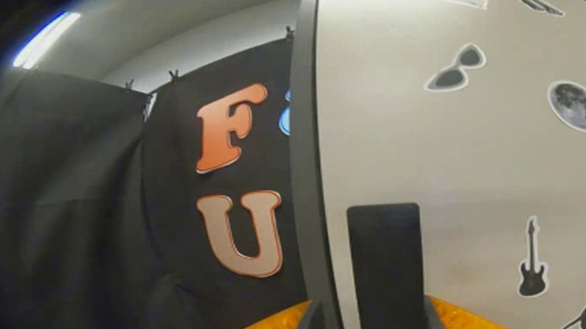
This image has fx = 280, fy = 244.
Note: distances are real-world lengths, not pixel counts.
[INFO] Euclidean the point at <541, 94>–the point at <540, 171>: 6 cm
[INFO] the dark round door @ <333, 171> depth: not in view
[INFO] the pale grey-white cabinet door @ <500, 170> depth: 12 cm
